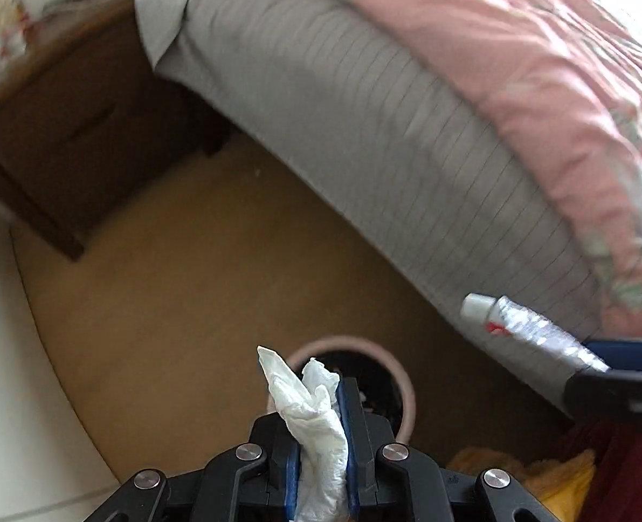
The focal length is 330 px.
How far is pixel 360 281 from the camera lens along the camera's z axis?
68.3cm

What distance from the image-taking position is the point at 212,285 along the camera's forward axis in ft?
2.153

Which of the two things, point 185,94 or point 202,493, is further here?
point 185,94

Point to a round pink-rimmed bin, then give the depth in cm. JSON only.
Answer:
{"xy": [403, 385], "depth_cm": 36.8}

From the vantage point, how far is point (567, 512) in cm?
12.9

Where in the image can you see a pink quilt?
[559, 62]

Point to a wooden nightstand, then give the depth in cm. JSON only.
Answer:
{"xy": [63, 143], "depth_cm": 44.5}

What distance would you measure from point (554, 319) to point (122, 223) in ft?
2.798

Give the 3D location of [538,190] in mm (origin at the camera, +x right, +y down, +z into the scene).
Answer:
(176, -63, 226)

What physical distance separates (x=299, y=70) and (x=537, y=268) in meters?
0.322

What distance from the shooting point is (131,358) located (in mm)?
577

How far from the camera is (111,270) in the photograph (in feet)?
2.143

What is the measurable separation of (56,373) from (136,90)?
621mm

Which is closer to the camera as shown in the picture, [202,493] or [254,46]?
[202,493]

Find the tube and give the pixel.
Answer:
(522, 326)

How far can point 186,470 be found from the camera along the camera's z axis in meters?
0.495

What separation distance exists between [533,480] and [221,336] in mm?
573

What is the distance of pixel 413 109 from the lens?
0.901 feet

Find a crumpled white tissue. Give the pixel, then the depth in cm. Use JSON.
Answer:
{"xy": [311, 445], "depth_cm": 8.1}

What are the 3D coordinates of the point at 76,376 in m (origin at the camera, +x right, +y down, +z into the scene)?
(-0.533, 0.231, 0.544)

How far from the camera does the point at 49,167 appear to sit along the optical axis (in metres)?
0.449

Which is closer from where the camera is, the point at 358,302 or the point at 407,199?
the point at 407,199
